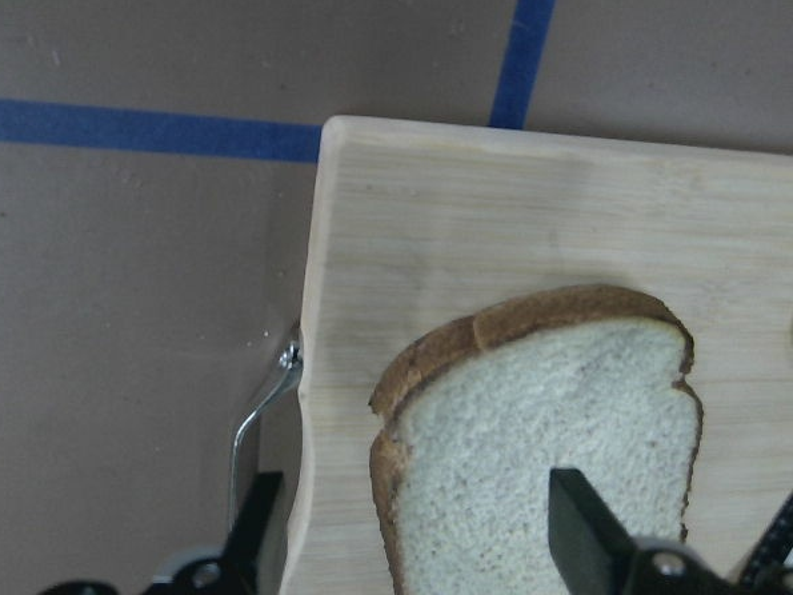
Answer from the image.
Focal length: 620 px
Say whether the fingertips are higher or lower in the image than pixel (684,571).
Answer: Higher.
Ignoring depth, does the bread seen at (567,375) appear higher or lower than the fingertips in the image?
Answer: Higher.
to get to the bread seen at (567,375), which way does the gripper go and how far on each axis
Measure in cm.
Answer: 4.4 centimeters to the right, then 2.9 centimeters up, then 1.8 centimeters forward.
